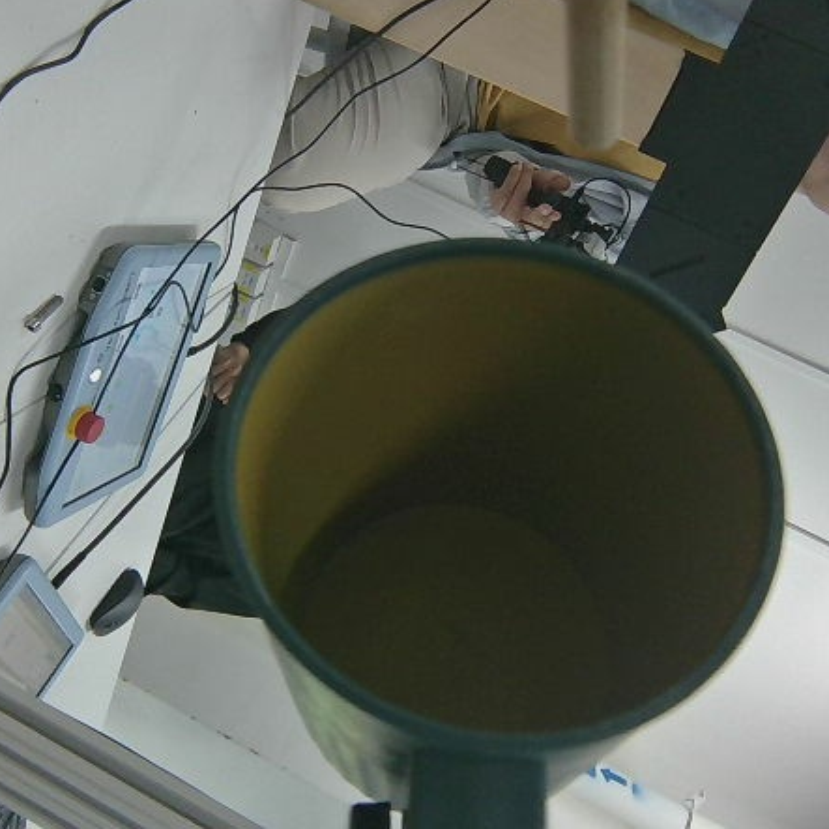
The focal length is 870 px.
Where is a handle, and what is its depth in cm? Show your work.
Pixel: (457, 790)
Edges: (410, 789), (545, 789)
Apparent span = 545 − 410 = 135 px
Real span ≈ 1.6 cm
Distance = focal length × real span ÷ apparent span = 870 × 1.6 ÷ 135 = 10.3 cm
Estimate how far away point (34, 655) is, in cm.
100.0
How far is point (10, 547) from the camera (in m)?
0.880
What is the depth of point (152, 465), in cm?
116.0
